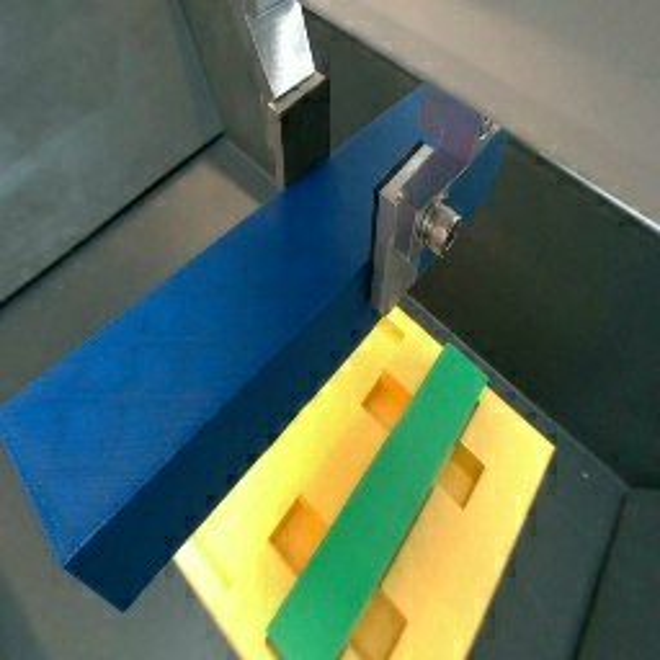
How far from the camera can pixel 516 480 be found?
0.296 meters

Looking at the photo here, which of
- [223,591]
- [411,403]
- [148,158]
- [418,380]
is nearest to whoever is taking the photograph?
[223,591]

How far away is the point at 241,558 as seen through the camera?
0.267 meters

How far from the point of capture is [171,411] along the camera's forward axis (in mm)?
97

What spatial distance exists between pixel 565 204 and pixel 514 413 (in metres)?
0.128

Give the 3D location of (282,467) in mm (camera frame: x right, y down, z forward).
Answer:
(-30, 76, 296)

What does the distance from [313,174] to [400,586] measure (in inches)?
8.37

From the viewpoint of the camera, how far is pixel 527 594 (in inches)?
12.31

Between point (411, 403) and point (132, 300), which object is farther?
point (132, 300)

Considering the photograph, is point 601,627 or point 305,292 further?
point 601,627

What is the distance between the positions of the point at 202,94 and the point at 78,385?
47.5 cm

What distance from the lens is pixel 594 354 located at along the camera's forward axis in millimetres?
331

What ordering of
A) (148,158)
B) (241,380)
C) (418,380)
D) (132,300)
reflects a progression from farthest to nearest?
(148,158) > (132,300) > (418,380) > (241,380)

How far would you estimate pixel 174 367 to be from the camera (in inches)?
4.11

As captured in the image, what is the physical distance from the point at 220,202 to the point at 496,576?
39.9 centimetres

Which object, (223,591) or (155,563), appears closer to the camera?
(155,563)

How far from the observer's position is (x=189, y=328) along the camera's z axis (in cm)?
11.1

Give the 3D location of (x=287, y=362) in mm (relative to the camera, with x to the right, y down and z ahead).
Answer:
(-10, 7, 112)

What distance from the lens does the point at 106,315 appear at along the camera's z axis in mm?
404

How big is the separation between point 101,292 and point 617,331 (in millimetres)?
474

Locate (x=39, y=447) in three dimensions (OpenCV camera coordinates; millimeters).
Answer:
(-66, 20, 92)

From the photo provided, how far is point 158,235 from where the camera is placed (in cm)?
45.3

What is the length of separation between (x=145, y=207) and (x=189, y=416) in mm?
432
